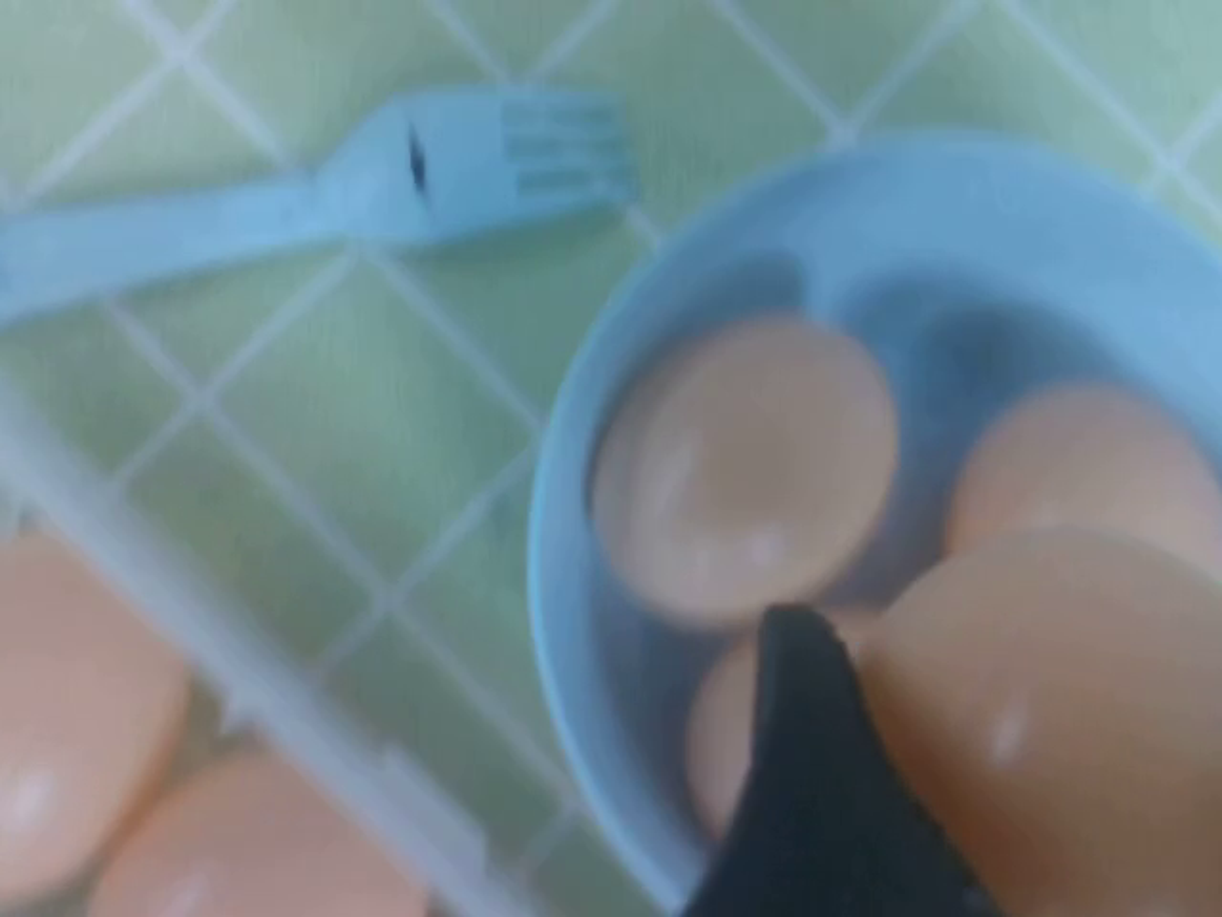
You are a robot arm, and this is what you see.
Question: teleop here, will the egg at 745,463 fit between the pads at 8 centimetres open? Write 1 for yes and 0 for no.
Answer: 1

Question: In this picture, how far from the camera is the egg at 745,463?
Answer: 0.180 metres

